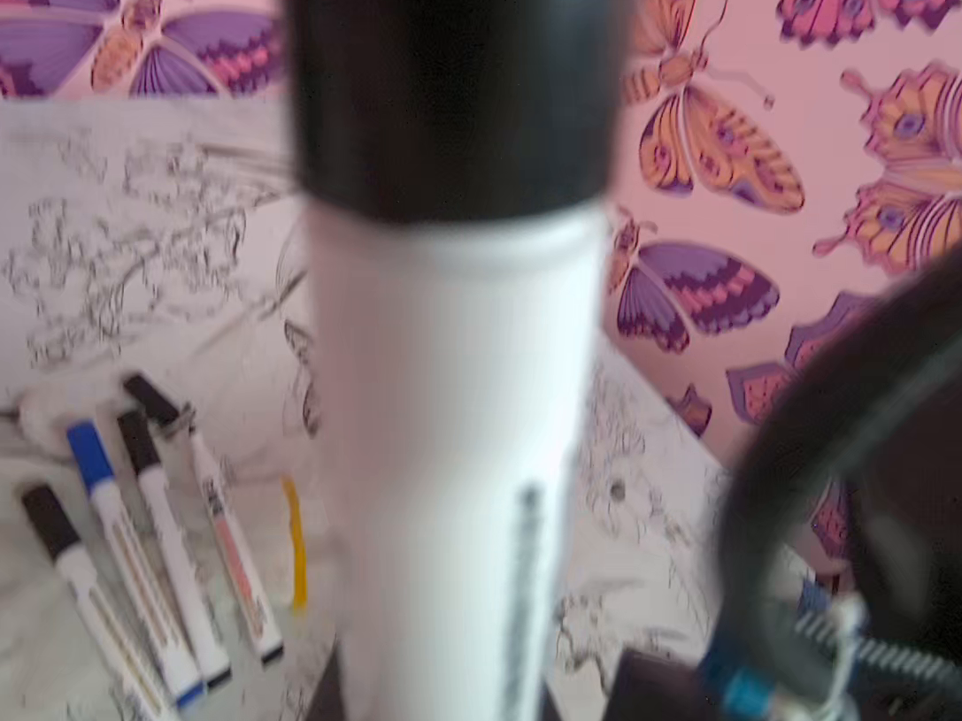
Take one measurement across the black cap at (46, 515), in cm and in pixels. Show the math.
Real size ≈ 3.4 cm
Edges: (30, 486), (66, 549)
Apparent size = √((66 − 30)² + (549 − 486)²) = 73 px
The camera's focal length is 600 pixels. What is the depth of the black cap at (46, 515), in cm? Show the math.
Distance = focal length × real size / apparent size = 600 × 3.4 / 73 = 27.9 cm
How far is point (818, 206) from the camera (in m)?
0.578
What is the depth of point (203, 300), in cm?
42.7
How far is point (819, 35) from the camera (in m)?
0.549
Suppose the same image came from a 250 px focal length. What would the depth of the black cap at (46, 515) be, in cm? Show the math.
Distance = focal length × real size / apparent size = 250 × 3.4 / 73 = 11.6 cm
